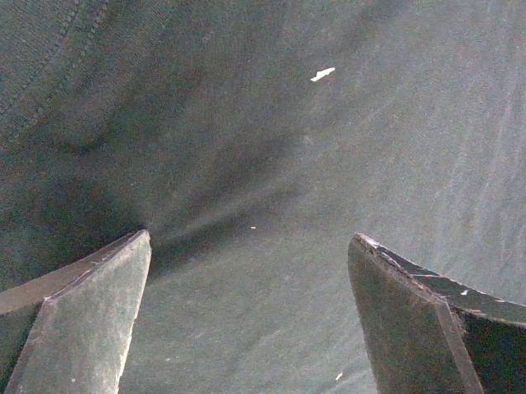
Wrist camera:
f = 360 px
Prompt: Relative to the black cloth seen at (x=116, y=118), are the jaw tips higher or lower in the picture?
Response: lower

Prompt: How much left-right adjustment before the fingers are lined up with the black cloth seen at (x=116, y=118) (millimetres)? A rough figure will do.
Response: left 46 mm

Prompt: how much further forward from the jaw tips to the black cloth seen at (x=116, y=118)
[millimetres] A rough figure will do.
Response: about 21 mm

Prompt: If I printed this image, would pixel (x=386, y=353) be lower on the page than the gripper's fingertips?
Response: yes

